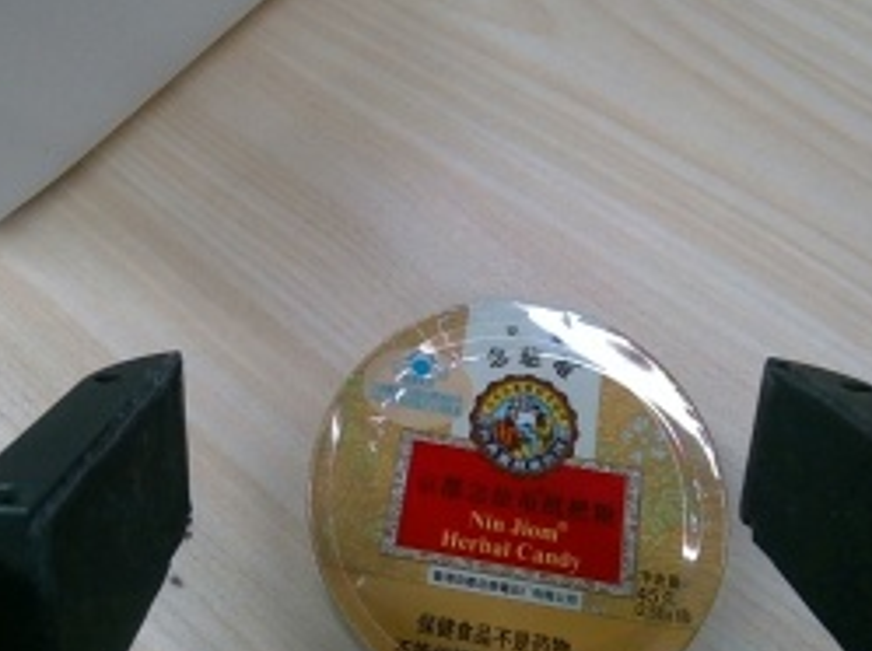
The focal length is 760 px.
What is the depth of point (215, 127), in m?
0.182
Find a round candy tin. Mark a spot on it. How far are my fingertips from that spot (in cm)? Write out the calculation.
Where the fingertips would meet: pixel (451, 383), depth ≈ 11.2 cm
Round candy tin: pixel (520, 505), depth ≈ 12.5 cm
Ahead = object depth - fingertip depth = 12.5 - 11.2 = 1.3 cm
Right of the fingertips ≈ 1.2 cm
Down from the fingertips ≈ 2.1 cm
Distance = sqrt(ahead^2 + right^2 + down^2) = sqrt(1.3^2 + 1.2^2 + 2.1^2) = 2.7 cm
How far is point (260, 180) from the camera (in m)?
0.177
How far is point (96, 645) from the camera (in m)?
0.073
